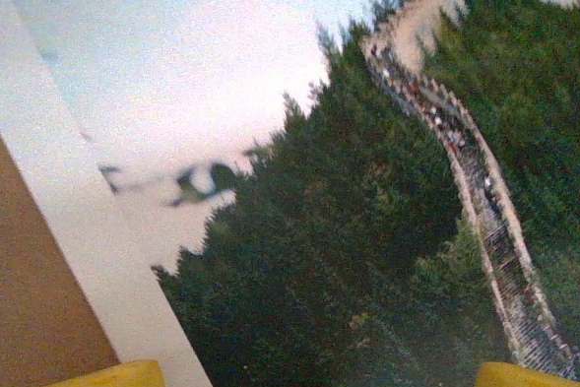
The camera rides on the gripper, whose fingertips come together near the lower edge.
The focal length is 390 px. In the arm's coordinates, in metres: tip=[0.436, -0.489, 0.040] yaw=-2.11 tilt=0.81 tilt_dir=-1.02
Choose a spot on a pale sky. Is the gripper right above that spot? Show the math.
Pale sky: at (173, 84)
Going straight down, the gripper lands at: (285, 372)
Error right in the image ≈ -0.038 m
Error up in the image ≈ 0.082 m
Image right, in the arm's axes = (cos(yaw), sin(yaw)) = (cos(-2.11), sin(-2.11)) = (-0.513, -0.858)
Image up, in the arm's axes = (-sin(yaw), cos(yaw)) = (0.858, -0.513)
Move = error right × image right + error up × image up = -0.038 × (-0.513, -0.858) + 0.082 × (0.858, -0.513) = (0.090, -0.009) m
Goal = tip + move = (0.436, -0.489) + (0.090, -0.009) = (0.526, -0.498) m
Length of the move = √(0.090² + (-0.009)²) = 0.090 m
Lined up (within 0.02 m)? 0.090 ≥ 0.02, so no
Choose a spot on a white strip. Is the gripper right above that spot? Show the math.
White strip: at (69, 189)
Going straight down, the gripper lands at: (285, 372)
Error right in the image ≈ -0.060 m
Error up in the image ≈ 0.046 m
Image right, in the arm's axes = (cos(yaw), sin(yaw)) = (cos(-2.11), sin(-2.11)) = (-0.513, -0.858)
Image up, in the arm's axes = (-sin(yaw), cos(yaw)) = (0.858, -0.513)
Move = error right × image right + error up × image up = -0.060 × (-0.513, -0.858) + 0.046 × (0.858, -0.513) = (0.070, 0.028) m
Goal = tip + move = (0.436, -0.489) + (0.070, 0.028) = (0.506, -0.461) m
Length of the move = √(0.070² + 0.028²) = 0.075 m
Lined up (within 0.02 m)? 0.075 ≥ 0.02, so no
